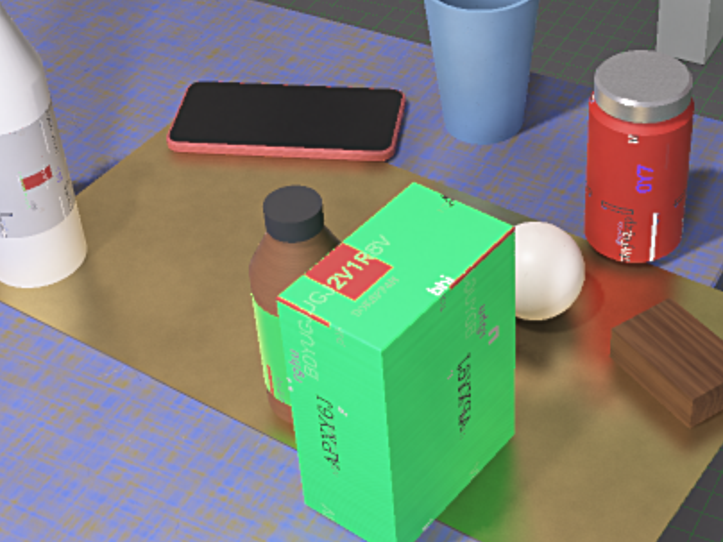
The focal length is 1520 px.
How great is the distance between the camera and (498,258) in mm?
722

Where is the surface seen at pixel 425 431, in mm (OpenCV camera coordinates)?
(31, 77, 732)

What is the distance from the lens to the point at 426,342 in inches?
27.46

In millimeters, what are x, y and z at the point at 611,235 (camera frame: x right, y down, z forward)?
(149, -21, 902)

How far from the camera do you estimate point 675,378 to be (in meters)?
0.813

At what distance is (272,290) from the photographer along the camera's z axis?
0.775 metres

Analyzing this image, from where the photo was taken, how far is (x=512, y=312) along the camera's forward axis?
29.85 inches

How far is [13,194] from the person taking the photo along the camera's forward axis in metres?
0.889

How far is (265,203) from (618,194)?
227 millimetres

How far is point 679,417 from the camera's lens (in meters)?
0.820

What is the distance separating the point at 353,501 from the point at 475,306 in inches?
4.71

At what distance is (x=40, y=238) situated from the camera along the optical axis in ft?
3.001
